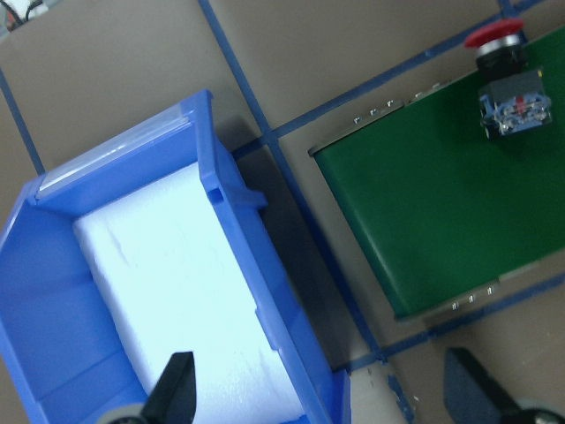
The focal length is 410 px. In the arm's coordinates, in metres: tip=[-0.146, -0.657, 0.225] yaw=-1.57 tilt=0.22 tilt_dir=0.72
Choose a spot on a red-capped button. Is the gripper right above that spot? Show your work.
Red-capped button: pixel (507, 26)
Spot straight below the gripper: (336, 285)
Offset right in the image ≈ 0.123 m
Offset up in the image ≈ 0.186 m
Image right, in the arm's axes = (cos(yaw), sin(yaw)) = (cos(-1.57), sin(-1.57)) = (0.001, -1.000)
Image up, in the arm's axes = (-sin(yaw), cos(yaw)) = (1.000, 0.001)
Move = offset right × image right + offset up × image up = 0.123 × (0.001, -1.000) + 0.186 × (1.000, 0.001) = (0.186, -0.123) m
Goal = tip + move = (-0.146, -0.657) + (0.186, -0.123) = (0.040, -0.780) m
Length of the move = √(0.186² + (-0.123)²) = 0.223 m
Lined up (within 0.02 m)? 0.223 ≥ 0.02, so no
